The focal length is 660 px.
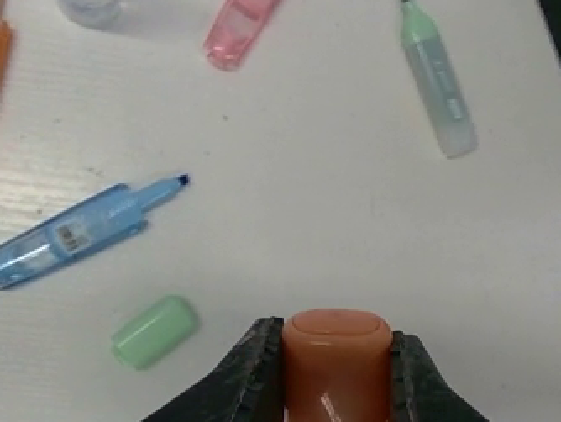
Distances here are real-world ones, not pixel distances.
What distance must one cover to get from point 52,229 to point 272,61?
0.504 feet

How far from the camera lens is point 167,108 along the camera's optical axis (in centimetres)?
38.1

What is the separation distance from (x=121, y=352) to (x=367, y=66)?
0.719 feet

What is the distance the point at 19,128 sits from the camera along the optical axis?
1.191 ft

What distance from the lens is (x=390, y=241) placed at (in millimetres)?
405

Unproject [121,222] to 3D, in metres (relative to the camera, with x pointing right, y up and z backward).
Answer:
(-0.082, -0.007, -0.358)

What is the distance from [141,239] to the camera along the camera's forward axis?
1.222 ft

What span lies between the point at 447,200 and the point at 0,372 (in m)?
0.273

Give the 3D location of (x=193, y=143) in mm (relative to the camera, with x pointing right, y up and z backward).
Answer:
(-47, 37, -383)

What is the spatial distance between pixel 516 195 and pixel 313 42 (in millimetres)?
165

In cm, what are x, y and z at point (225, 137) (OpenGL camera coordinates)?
(-3.0, 4.1, -38.7)

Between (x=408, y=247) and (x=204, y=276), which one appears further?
(x=408, y=247)

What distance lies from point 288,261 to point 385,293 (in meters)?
0.065

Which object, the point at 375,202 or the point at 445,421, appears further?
the point at 375,202

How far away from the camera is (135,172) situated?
37.4 cm

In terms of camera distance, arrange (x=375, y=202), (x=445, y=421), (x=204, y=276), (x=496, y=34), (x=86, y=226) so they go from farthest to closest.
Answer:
(x=496, y=34), (x=375, y=202), (x=204, y=276), (x=86, y=226), (x=445, y=421)

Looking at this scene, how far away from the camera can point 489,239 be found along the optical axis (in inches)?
16.57

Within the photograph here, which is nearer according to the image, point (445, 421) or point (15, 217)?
point (445, 421)

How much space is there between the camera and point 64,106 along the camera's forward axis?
36.9 cm

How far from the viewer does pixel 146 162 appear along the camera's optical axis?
1.234 feet

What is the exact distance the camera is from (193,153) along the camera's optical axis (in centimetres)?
38.2

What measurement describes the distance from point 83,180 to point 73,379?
10.5cm

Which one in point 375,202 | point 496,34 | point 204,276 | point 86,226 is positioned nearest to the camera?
point 86,226
